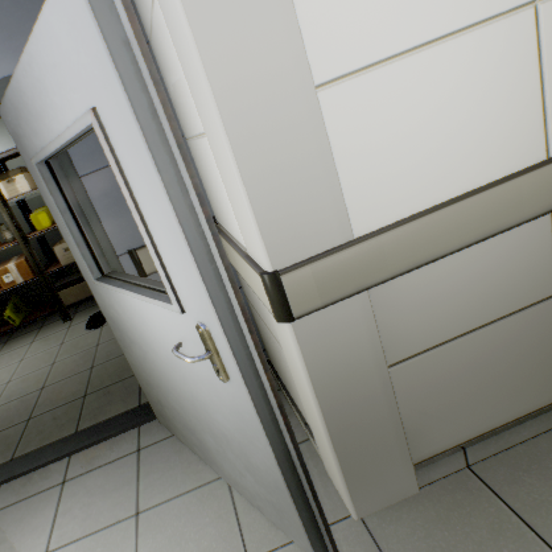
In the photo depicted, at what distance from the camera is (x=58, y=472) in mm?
2544

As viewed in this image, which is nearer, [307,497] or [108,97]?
[108,97]

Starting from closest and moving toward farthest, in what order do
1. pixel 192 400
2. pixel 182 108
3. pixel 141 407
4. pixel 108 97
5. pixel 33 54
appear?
pixel 108 97
pixel 33 54
pixel 192 400
pixel 182 108
pixel 141 407

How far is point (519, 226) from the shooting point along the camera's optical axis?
5.30 ft

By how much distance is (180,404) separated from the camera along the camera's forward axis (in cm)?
203

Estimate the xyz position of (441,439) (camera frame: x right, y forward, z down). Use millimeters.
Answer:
(664, 1809, 671)

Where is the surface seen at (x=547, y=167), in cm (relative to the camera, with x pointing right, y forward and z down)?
(87, 151, -35)

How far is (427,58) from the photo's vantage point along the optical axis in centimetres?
135

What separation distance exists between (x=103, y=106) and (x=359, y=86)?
74cm

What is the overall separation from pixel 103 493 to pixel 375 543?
151 cm

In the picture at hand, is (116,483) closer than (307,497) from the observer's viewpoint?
No

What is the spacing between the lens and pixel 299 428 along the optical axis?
92.0 inches

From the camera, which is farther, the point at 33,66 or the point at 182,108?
the point at 182,108

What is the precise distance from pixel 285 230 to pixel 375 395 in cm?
73

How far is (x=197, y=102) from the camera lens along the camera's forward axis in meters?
1.36

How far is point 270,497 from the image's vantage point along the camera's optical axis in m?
1.66

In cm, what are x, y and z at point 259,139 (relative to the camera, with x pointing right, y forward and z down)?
(-5, 123, -39)

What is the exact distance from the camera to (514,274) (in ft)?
5.48

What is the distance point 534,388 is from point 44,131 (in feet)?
7.32

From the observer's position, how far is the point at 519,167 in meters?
1.55

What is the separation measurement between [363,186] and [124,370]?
115 inches

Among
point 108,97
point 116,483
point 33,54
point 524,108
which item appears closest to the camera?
point 108,97

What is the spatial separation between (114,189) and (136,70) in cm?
145
